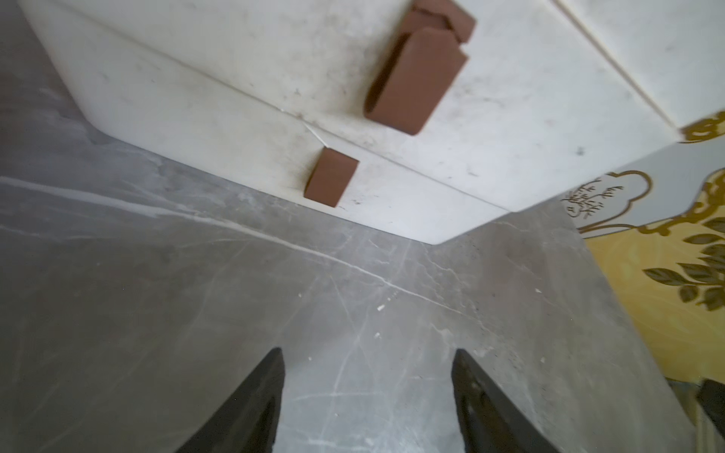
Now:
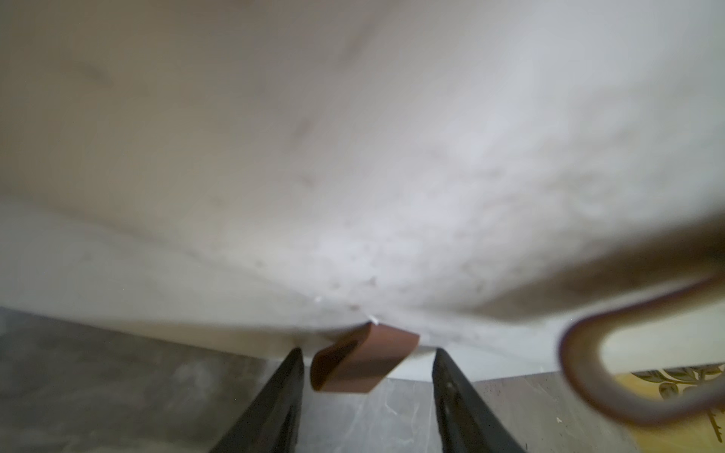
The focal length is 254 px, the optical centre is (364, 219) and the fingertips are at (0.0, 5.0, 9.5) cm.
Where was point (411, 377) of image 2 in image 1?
[389, 230]
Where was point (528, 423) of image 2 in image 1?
[502, 289]
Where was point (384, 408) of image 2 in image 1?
[368, 241]
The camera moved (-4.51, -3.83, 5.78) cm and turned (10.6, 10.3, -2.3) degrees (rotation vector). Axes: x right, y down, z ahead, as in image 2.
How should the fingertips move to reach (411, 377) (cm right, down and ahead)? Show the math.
Same point in image 1: (389, 230)
Lens distortion: small, but non-square pixels can throw off triangulation
Estimated depth ≈ 14.3 cm
Right of the camera ≈ 2.6 cm
Down from the camera ≈ 8.3 cm
Offset = (right, down, depth) − fingertips = (2.6, 8.3, 14.3) − (0.0, 5.0, 9.5) = (2.6, 3.3, 4.8) cm
Between the fingers? no
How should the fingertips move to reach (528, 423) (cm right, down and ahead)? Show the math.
Same point in image 1: (502, 289)
Lens distortion: small
With the camera's turn undone = (502, 289) rotated by (-10.6, -10.3, 2.3) degrees = (451, 340)
Disparity in y = 340 − 423 = -83 px
Pixels from centre = 340 − 219 = 121 px
Depth = (focal length × move down − pixels from centre × move ahead) ÷ disparity = (254 × (-3.83) − 121 × 5.78) ÷ (-83) = (-972.82 − 699.38) ÷ (-83) = -1672.2 ÷ (-83) = 20.1 cm
Right of the camera ≈ 13.0 cm
Down from the camera ≈ 15.2 cm
Offset = (right, down, depth) − fingertips = (13.0, 15.2, 20.1) − (0.0, 5.0, 9.5) = (13.0, 10.2, 10.6) cm
Between the fingers? no
